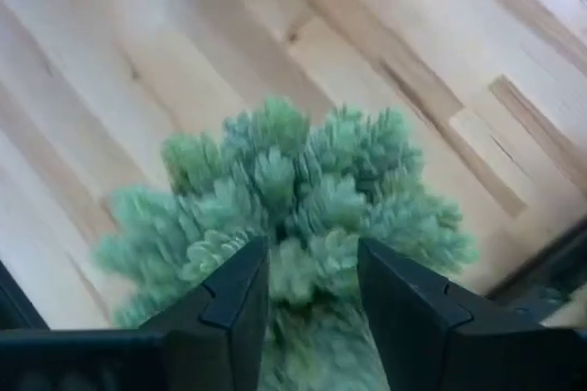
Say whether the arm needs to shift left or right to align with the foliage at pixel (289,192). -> left
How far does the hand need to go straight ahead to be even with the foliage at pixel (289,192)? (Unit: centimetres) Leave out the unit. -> 2.9
